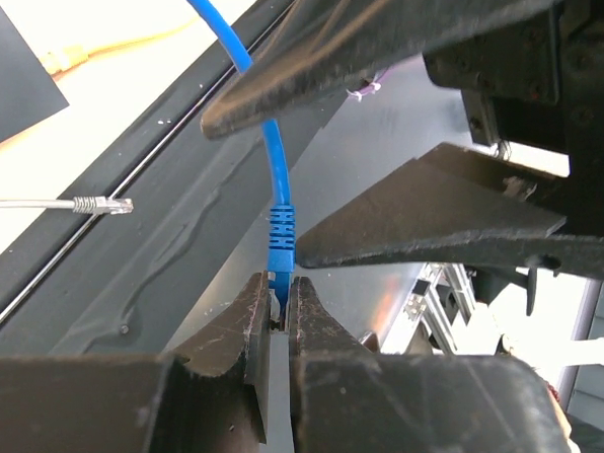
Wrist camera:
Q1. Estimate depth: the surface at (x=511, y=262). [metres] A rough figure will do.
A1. It's roughly 0.12 metres from the lens.

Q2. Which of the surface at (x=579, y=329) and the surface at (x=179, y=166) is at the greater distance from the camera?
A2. That's the surface at (x=579, y=329).

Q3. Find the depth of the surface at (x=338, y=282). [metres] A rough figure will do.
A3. Roughly 0.56 metres from the viewpoint.

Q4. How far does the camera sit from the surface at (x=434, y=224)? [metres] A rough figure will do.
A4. About 0.12 metres.

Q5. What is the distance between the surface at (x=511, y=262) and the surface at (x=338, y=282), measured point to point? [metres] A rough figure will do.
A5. 0.45 metres

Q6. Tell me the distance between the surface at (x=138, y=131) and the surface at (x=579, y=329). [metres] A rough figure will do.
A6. They're about 2.08 metres apart.

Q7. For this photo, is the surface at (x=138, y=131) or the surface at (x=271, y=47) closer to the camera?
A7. The surface at (x=271, y=47), by the look of it.

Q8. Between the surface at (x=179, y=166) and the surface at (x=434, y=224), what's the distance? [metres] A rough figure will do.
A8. Straight line: 0.29 metres.

